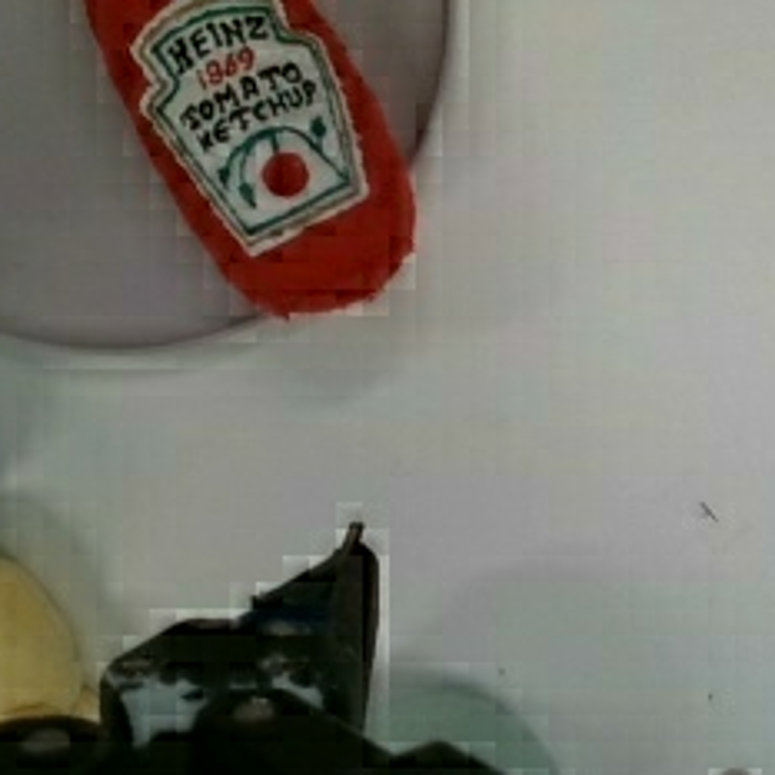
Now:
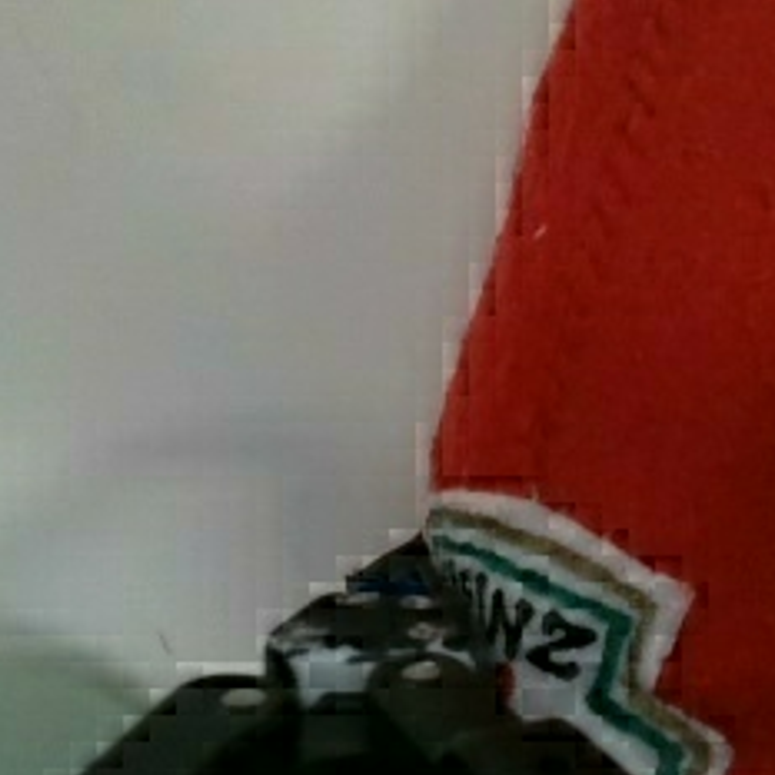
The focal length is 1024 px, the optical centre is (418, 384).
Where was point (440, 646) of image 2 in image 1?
on the gripper
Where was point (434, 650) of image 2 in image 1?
on the gripper
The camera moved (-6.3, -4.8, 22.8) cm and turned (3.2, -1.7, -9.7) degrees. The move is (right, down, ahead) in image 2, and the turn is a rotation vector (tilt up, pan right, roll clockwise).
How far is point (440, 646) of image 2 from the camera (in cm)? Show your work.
In image 1: it moves with the camera, so can't triangulate
Depth by eye ≈ 11.6 cm
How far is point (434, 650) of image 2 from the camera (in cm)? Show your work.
In image 1: it moves with the camera, so can't triangulate
Depth by eye ≈ 11.4 cm
